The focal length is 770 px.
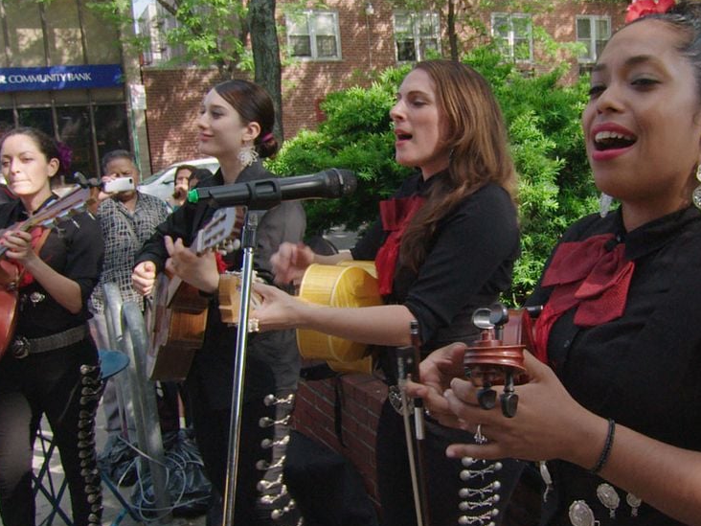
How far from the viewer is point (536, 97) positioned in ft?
15.5

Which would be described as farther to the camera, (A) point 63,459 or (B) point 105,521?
(B) point 105,521

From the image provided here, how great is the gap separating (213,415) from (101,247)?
1068 millimetres

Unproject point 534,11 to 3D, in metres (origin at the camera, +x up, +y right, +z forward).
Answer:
(8.08, 5.91, 24.35)

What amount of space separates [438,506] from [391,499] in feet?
0.69

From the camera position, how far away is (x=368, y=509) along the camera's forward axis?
368 centimetres

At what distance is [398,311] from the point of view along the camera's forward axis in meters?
2.18

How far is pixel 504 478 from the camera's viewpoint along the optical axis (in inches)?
89.1

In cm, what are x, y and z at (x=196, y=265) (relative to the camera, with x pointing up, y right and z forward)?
(-1, -49, 256)

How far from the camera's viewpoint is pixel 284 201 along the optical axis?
250 cm

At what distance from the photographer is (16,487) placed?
3.39m

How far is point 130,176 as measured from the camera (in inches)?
253

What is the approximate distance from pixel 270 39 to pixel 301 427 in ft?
17.8

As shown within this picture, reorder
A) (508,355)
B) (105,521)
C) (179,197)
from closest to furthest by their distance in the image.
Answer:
1. (508,355)
2. (105,521)
3. (179,197)

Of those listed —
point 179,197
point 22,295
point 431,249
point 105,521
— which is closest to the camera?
point 431,249

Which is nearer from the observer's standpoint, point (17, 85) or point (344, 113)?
point (344, 113)

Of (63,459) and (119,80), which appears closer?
(63,459)

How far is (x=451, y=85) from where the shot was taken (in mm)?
2380

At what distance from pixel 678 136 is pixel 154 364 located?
7.30ft

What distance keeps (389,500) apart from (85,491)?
171cm

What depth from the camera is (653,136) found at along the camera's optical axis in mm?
1305

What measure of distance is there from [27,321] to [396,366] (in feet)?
5.90

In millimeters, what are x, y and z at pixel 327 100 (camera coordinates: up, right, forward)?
(1204, -166, 5774)
